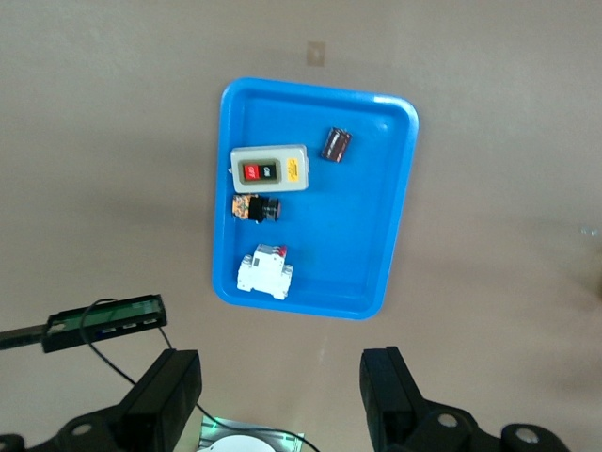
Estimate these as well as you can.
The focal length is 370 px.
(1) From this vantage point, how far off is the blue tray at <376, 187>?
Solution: 20.9in
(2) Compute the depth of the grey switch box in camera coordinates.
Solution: 18.8in
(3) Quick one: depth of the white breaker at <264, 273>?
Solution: 21.3in
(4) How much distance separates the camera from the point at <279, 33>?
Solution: 18.7in
